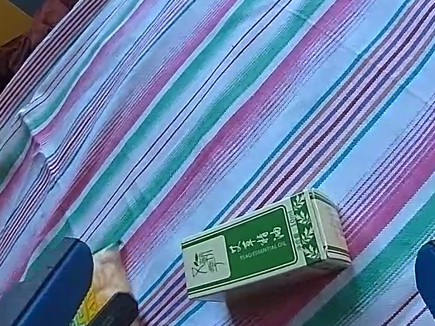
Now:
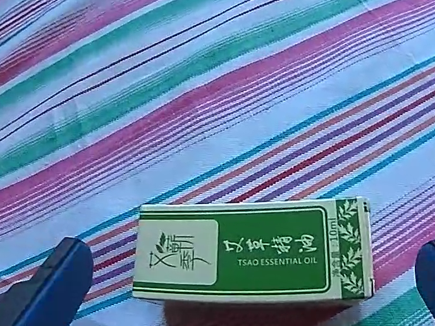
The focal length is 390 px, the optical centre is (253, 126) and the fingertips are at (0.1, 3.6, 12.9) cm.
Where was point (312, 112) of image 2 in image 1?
[288, 130]
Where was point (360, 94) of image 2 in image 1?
[319, 101]
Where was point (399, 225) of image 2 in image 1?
[370, 194]
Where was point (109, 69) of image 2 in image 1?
[151, 150]
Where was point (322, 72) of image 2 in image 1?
[290, 94]
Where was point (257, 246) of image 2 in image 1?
[248, 244]
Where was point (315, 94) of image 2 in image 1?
[288, 114]
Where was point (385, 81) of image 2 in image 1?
[337, 81]
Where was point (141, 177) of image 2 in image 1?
[191, 219]
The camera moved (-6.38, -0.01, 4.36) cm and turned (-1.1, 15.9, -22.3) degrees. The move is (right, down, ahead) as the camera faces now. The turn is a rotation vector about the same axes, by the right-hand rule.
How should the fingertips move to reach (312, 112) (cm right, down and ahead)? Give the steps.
In image 1: (288, 130)
Lens distortion: small
Without the rotation = (288, 130) rotated by (1.1, -15.9, 22.3) degrees = (179, 115)
Disparity in x = 179 - 312 = -133 px
Pixels from centre = 179 - 253 = -74 px
Depth = (focal length * move right - pixels from centre * move ahead) / disparity = (390 * (-6.38) - (-74) * 4.36) / (-133) = (-2488.2 - (-322.64)) / (-133) = -2165.56 / (-133) = 16.3 cm
Right of the camera = (x - centre x) * depth / focal length = (312 - 253) * 16.3 / 390 = 2.5 cm
Down from the camera = (y - centre y) * depth / focal length = (112 - 126) * 16.3 / 390 = -0.6 cm
Offset = (right, down, depth) - fingertips = (2.5, -0.6, 16.3) - (0.1, 3.6, 12.9) = (2.4, -4.2, 3.4) cm
Between the fingers? no
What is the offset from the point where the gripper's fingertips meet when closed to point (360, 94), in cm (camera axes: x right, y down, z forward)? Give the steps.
In image 1: (319, 101)
Lens distortion: small
Without the rotation = (319, 101) rotated by (1.1, -15.9, 22.3) degrees = (219, 100)
Disparity in x = 219 - 360 = -141 px
Pixels from centre = 219 - 253 = -34 px
Depth = (focal length * move right - pixels from centre * move ahead) / disparity = (390 * (-6.38) - (-34) * 4.36) / (-141) = (-2488.2 - (-148.24)) / (-141) = -2339.96 / (-141) = 16.6 cm
Right of the camera ≈ 4.7 cm
Down from the camera ≈ -1.4 cm
Offset = (right, down, depth) - fingertips = (4.7, -1.4, 16.6) - (0.1, 3.6, 12.9) = (4.6, -5.0, 3.7) cm
Between the fingers? no
